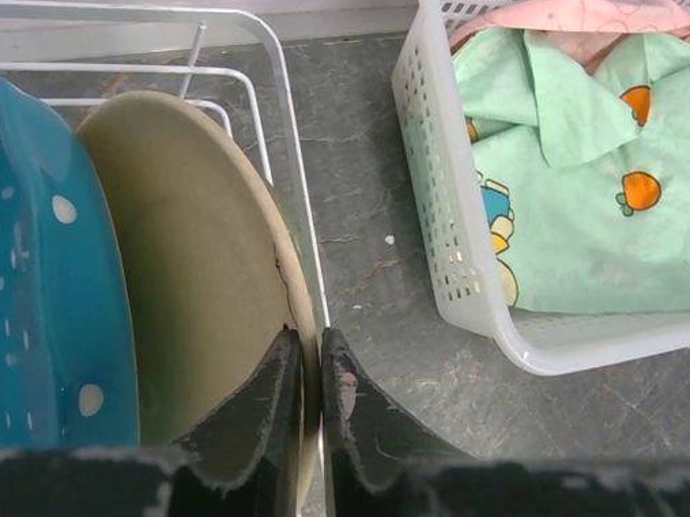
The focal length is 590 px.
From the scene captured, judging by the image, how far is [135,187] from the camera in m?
0.19

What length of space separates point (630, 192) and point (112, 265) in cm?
43.7

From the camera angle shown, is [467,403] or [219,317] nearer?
[219,317]

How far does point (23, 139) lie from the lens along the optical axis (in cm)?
15.3

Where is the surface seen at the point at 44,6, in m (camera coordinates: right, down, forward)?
(-0.120, -0.100, 0.228)

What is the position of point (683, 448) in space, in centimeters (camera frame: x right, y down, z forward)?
(28.1, 15.8, 49.7)

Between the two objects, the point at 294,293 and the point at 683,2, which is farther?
the point at 683,2

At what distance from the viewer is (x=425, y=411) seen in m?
0.40

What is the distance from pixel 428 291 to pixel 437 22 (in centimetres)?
17.8

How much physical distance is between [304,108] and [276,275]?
272mm

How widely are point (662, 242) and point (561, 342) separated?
0.630ft

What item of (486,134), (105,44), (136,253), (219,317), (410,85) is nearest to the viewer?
(219,317)

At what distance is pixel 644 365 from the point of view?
0.50 meters

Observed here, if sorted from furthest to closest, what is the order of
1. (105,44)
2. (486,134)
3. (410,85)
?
(486,134)
(410,85)
(105,44)

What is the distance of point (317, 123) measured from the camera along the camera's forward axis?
40.9 cm

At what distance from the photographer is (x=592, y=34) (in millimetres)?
449

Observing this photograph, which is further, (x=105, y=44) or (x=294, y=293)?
(x=105, y=44)

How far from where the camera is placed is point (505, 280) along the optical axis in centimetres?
42.1

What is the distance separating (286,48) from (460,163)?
6.58 inches

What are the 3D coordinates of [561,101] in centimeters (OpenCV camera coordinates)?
(15.5, -11.3, 43.2)

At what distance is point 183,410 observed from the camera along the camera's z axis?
0.20 metres

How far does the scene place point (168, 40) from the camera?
1.227 ft

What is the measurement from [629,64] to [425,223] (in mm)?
217
